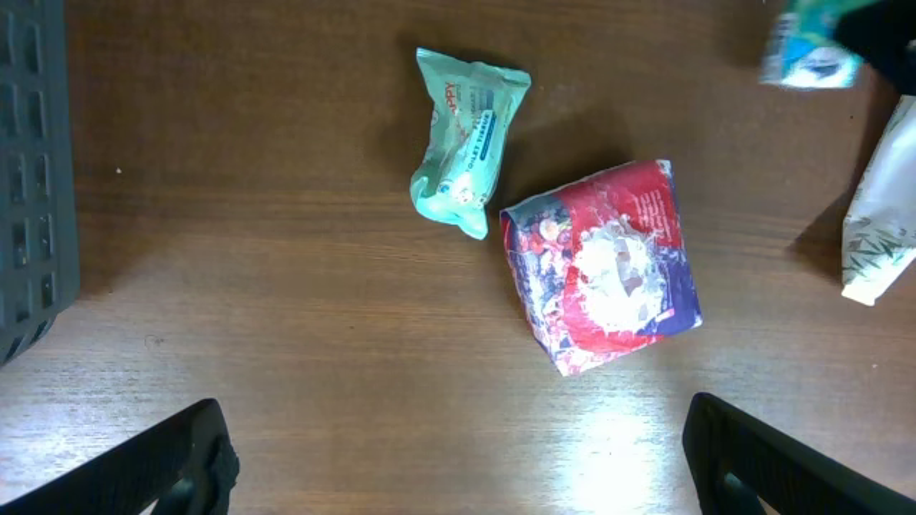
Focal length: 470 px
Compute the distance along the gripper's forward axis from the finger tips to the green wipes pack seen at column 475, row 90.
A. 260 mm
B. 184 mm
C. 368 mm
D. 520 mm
A
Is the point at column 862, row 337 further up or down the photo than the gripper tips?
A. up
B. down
A
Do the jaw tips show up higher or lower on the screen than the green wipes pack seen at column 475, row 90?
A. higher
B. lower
B
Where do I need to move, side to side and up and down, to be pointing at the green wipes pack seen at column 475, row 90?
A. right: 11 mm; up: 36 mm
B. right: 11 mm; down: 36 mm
A
